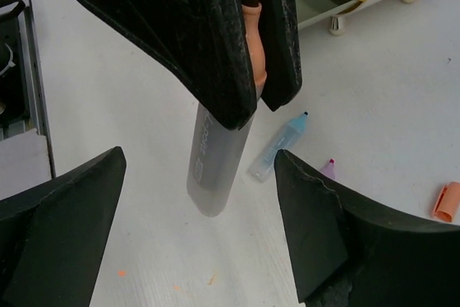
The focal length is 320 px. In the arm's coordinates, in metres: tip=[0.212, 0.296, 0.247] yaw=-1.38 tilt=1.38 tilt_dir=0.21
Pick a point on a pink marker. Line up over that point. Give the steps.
Pink marker: pixel (330, 169)
Where the gripper would land: (199, 156)
Offset right in the image ≈ 0.128 m
Offset up in the image ≈ 0.070 m, after correcting for the viewing angle (in raw pixels, the point is below the landing spot)
Image right, in the arm's axes = (cos(yaw), sin(yaw)) = (cos(-1.38), sin(-1.38)) = (0.190, -0.982)
Image up, in the arm's axes = (-sin(yaw), cos(yaw)) = (0.982, 0.190)
Move = offset right * image right + offset up * image up = 0.128 * (0.190, -0.982) + 0.070 * (0.982, 0.190) = (0.093, -0.112) m
New position = tip + move = (0.212, 0.296) + (0.093, -0.112) = (0.305, 0.184) m
Length of the move = sqrt(0.093^2 + (-0.112)^2) = 0.146 m
Lined up before moving (within 0.02 m)? 0.146 >= 0.02, so no
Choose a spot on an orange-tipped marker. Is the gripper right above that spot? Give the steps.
Orange-tipped marker: pixel (448, 201)
Where the gripper would land: (199, 156)
Offset right in the image ≈ 0.240 m
Offset up in the image ≈ 0.029 m, after correcting for the viewing angle (in raw pixels, the point is below the landing spot)
Image right, in the arm's axes = (cos(yaw), sin(yaw)) = (cos(-1.38), sin(-1.38)) = (0.190, -0.982)
Image up, in the arm's axes = (-sin(yaw), cos(yaw)) = (0.982, 0.190)
Move = offset right * image right + offset up * image up = 0.240 * (0.190, -0.982) + 0.029 * (0.982, 0.190) = (0.074, -0.230) m
New position = tip + move = (0.212, 0.296) + (0.074, -0.230) = (0.286, 0.066) m
Length of the move = sqrt(0.074^2 + (-0.230)^2) = 0.242 m
Lined up (within 0.02 m)? 0.242 >= 0.02, so no
